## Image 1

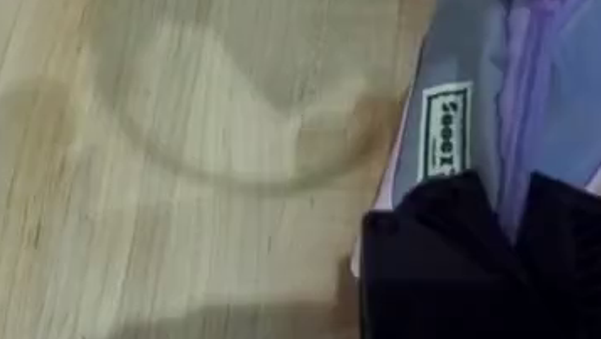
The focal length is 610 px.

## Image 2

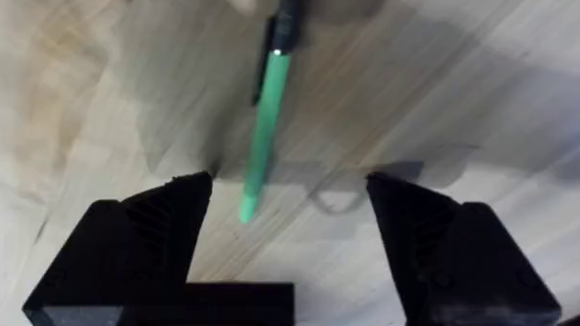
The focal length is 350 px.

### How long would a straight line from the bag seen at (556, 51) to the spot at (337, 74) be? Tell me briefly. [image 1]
They're about 12 cm apart.

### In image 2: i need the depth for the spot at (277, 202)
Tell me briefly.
Roughly 22 cm.

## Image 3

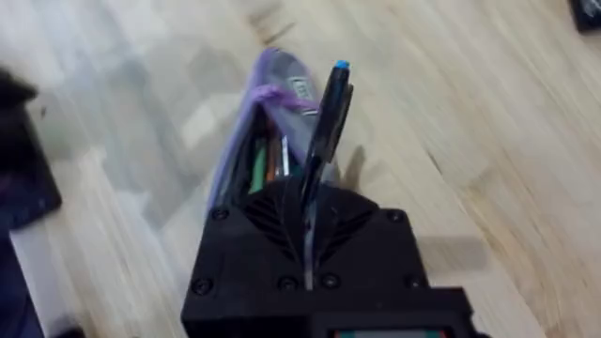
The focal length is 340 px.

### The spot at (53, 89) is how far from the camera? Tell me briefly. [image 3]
It's about 41 cm away.

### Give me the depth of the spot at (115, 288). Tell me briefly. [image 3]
I'd estimate 36 cm.

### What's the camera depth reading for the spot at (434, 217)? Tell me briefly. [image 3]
Roughly 34 cm.

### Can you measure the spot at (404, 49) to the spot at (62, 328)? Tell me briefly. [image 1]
roughly 19 cm

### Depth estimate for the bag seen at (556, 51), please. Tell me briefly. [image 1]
18 cm or so.

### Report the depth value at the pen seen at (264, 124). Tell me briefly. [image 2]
Roughly 18 cm from the viewpoint.

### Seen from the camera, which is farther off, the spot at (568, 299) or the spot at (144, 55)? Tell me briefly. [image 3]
Probably the spot at (144, 55).

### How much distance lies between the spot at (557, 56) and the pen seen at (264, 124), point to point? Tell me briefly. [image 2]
About 14 cm, straight-line.

